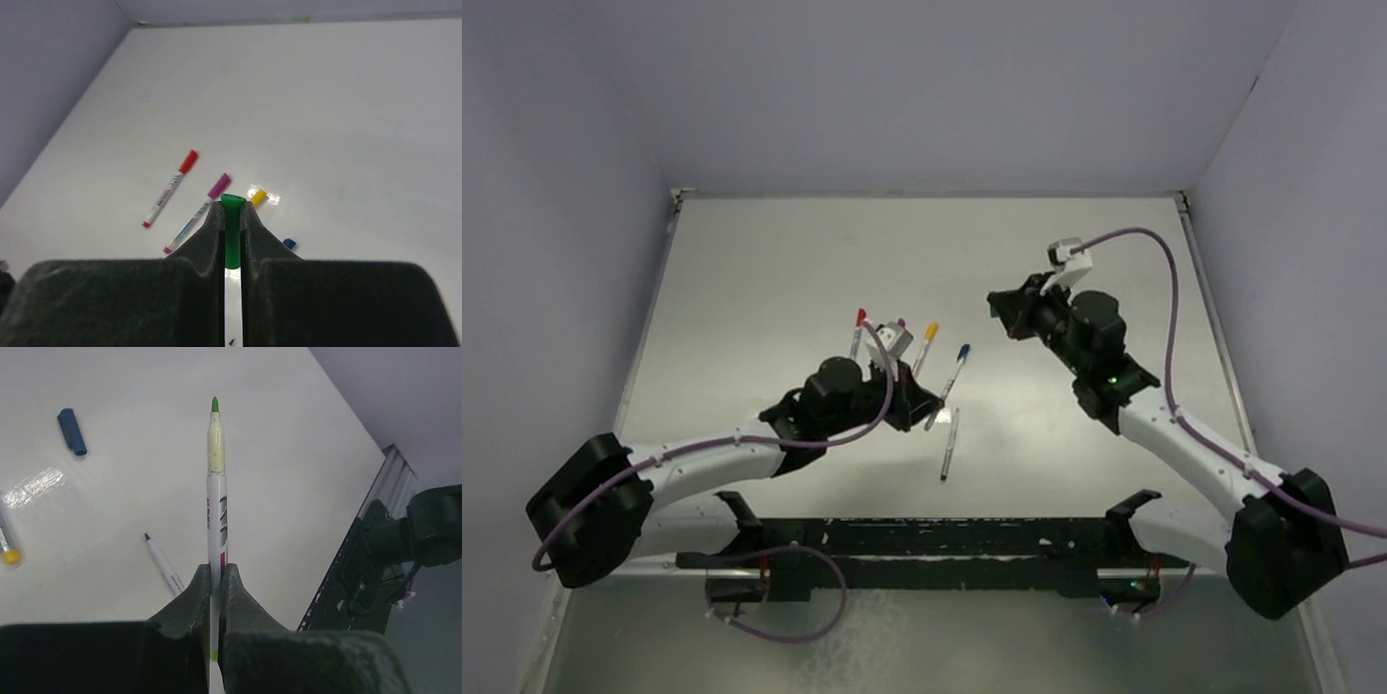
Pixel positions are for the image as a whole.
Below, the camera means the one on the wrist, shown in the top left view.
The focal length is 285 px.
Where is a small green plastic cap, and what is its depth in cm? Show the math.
Location: (231, 211)
Endpoints: (233, 194), (233, 269)
Size in pixels = 269 - 194 = 75 px
Real size ≈ 3.6 cm
Depth = focal length · real size / size in pixels = 285 · 3.6 / 75 = 13.7 cm
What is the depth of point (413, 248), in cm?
29.5
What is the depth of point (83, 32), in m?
0.686
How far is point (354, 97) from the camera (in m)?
0.407
